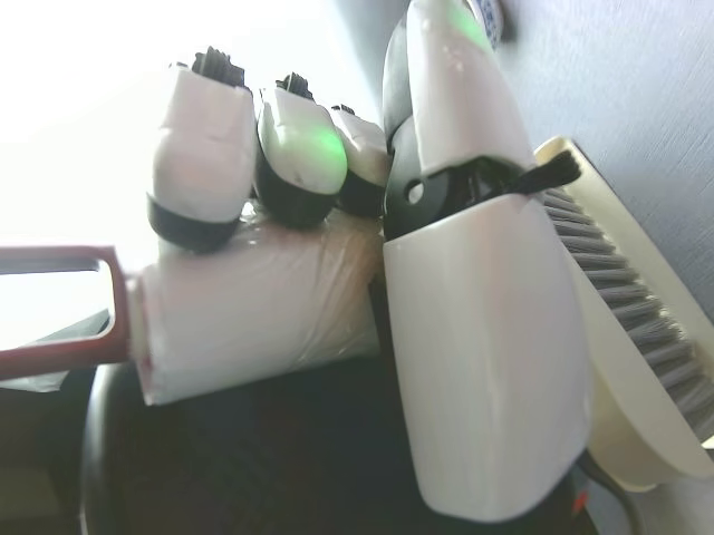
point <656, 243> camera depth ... 18 centimeters.
